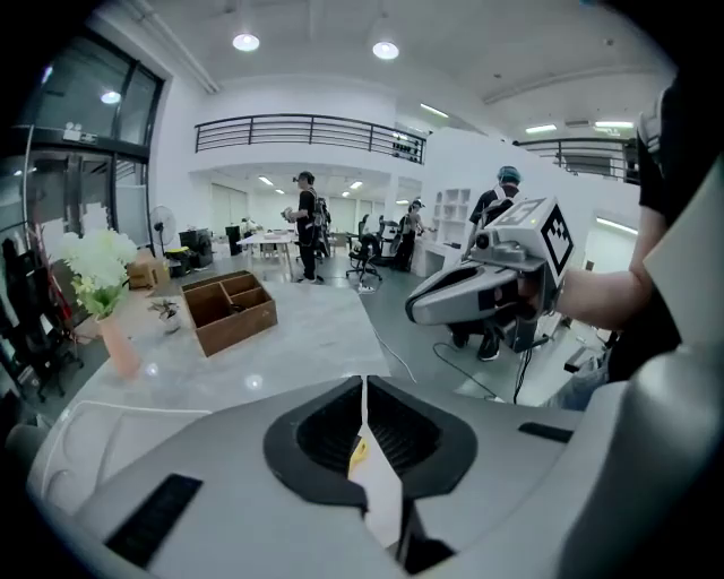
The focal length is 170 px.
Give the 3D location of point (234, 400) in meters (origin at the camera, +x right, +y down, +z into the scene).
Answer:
(-0.210, 0.183, 0.217)

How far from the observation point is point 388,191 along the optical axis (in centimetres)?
399.8

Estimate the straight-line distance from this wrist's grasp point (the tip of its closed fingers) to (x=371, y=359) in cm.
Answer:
27.3

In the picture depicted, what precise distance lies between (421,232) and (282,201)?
4.241 m

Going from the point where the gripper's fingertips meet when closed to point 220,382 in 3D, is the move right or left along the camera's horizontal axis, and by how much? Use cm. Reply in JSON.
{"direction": "left", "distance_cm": 26.7}

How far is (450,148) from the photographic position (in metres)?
2.774

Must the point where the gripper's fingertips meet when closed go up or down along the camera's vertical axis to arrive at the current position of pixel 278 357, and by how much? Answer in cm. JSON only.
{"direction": "down", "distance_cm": 8.7}

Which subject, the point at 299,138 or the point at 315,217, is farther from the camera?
the point at 299,138

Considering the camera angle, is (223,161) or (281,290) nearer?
(281,290)

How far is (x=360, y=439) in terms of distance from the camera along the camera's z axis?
19.4cm

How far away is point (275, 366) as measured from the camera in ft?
0.999

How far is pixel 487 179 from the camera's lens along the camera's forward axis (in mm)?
2059

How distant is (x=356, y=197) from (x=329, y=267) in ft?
8.869

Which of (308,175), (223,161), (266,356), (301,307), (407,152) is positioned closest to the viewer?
(266,356)

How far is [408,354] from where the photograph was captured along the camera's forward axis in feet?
4.379

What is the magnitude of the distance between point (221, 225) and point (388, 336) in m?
5.454

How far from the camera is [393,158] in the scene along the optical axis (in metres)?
3.662

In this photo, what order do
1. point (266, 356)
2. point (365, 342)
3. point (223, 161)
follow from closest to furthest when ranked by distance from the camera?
point (266, 356) → point (365, 342) → point (223, 161)

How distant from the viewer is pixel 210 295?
1.131 ft

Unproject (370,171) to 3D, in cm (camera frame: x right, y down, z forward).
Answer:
(23.9, -300.4, 373.4)

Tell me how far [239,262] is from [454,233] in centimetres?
469.8

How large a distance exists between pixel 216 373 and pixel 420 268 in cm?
345.7

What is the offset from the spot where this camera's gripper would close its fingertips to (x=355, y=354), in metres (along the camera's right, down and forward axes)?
(-0.019, 0.089, 0.263)

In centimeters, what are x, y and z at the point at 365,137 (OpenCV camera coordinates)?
(12.7, -385.8, 340.2)

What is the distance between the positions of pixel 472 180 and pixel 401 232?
1695 millimetres

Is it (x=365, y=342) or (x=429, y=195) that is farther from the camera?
(x=429, y=195)

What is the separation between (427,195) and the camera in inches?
143.46
